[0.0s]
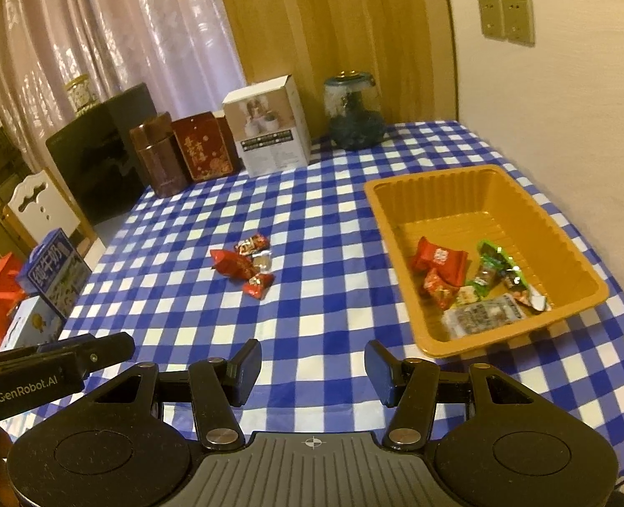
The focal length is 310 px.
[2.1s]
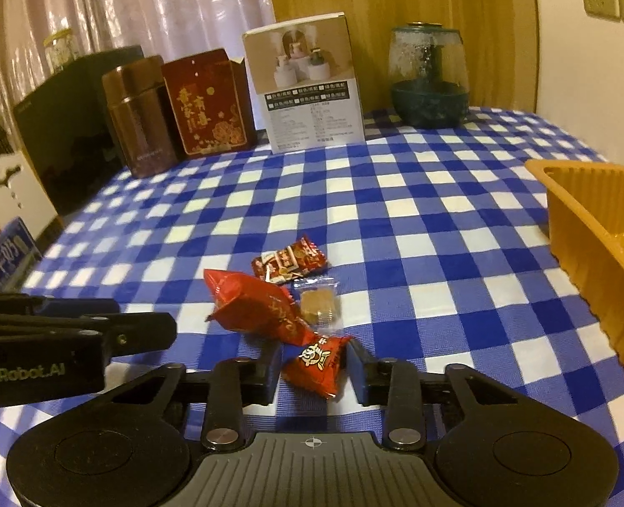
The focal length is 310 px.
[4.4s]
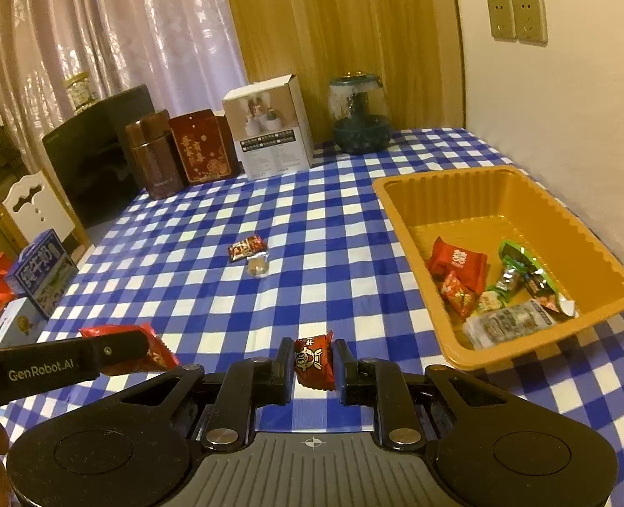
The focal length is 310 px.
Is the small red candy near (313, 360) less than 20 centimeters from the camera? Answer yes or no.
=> Yes.
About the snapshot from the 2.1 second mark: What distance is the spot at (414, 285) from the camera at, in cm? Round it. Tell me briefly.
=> It's 20 centimeters away.
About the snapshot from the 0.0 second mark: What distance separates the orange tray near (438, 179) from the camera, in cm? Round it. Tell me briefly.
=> The depth is 40 centimeters.
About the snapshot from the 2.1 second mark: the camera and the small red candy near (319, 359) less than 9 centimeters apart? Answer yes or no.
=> No.
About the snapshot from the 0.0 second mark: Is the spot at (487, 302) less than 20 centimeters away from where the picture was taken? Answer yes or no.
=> No.
